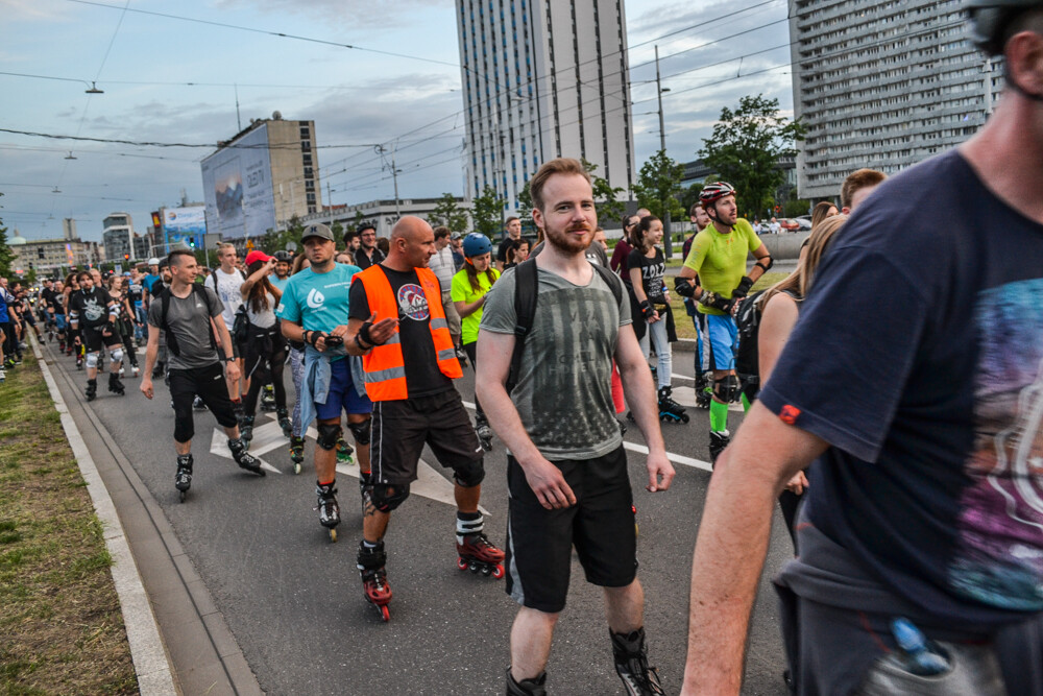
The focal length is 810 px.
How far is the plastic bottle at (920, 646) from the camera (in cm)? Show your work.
Endpoints: (892, 621), (949, 669)
Real size ≈ 10.2 cm
Apparent size = √((949 - 892)² + (669 - 621)²) = 75 px
Distance from the camera = focal length · real size / apparent size = 810 · 10.2 / 75 = 110.2 cm
